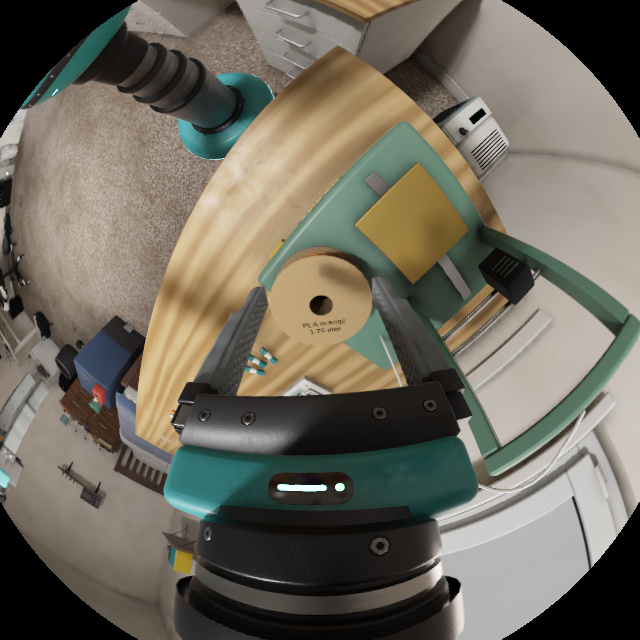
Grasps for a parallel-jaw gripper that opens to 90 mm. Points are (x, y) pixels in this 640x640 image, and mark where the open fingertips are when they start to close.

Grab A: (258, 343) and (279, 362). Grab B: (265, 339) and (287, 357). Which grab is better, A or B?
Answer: A

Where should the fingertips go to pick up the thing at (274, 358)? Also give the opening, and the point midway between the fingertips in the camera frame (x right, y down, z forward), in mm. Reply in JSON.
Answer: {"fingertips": [[256, 341], [280, 365]], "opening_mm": 85, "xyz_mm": [-116, 76, 489]}

